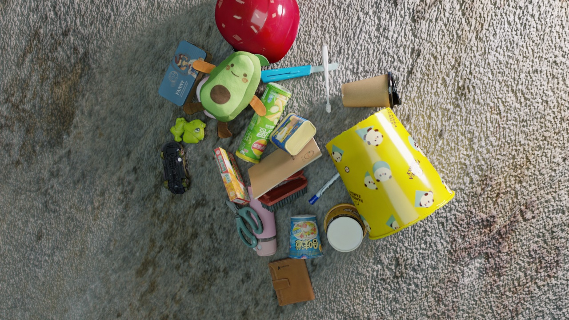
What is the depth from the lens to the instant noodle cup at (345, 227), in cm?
107.7
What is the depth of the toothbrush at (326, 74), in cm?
108.5
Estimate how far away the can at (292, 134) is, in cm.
107.5
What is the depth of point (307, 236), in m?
1.065
